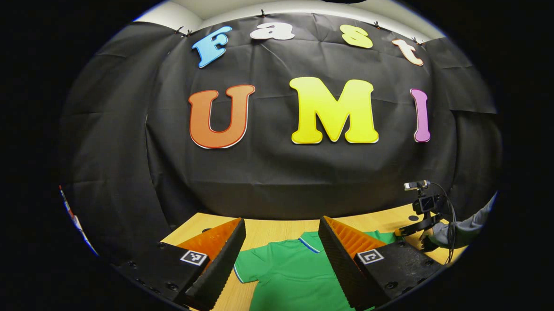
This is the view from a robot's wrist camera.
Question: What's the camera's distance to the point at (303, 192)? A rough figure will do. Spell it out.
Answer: fifty-three centimetres

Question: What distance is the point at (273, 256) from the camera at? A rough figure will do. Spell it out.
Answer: thirty-three centimetres

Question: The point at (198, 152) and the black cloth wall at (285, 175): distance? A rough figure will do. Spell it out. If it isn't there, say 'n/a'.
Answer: thirty-eight centimetres

